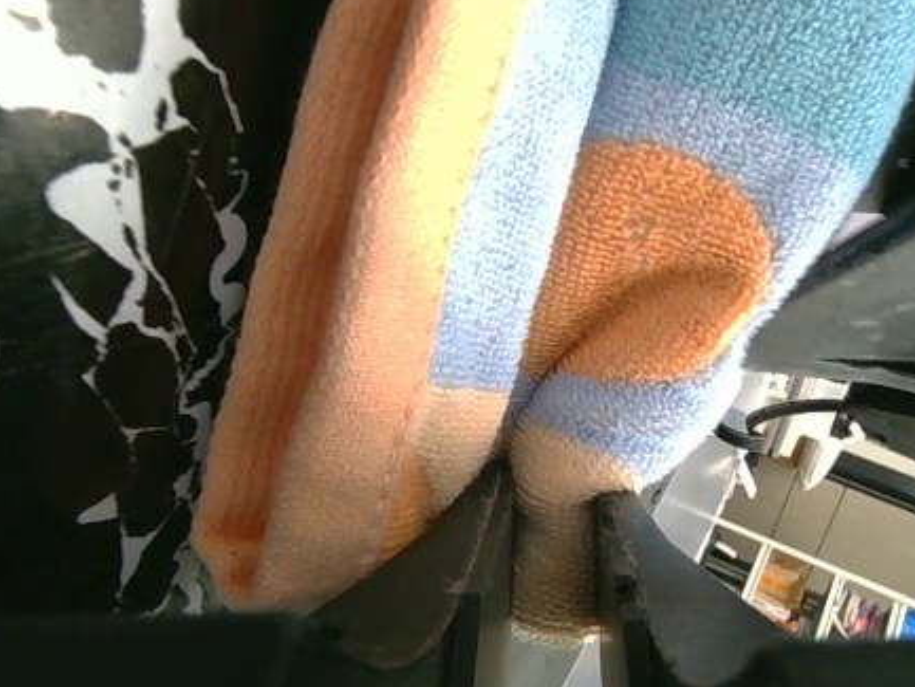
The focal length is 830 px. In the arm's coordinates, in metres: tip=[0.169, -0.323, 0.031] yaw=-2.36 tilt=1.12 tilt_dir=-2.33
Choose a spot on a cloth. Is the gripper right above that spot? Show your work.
Cloth: at (577, 155)
Where the gripper would land: (431, 435)
Gap right in the image ≈ 0.011 m
Gap up in the image ≈ 0.061 m
Image right, in the arm's axes = (cos(yaw), sin(yaw)) = (cos(-2.36), sin(-2.36)) = (-0.710, -0.704)
Image up, in the arm's axes = (-sin(yaw), cos(yaw)) = (0.704, -0.710)
Move = gap right * image right + gap up * image up = 0.011 * (-0.710, -0.704) + 0.061 * (0.704, -0.710) = (0.035, -0.051) m
New position = tip + move = (0.169, -0.323) + (0.035, -0.051) = (0.204, -0.374) m
Length of the move = sqrt(0.035^2 + (-0.051)^2) = 0.062 m
Lined up (within 0.02 m)? 0.062 >= 0.02, so no
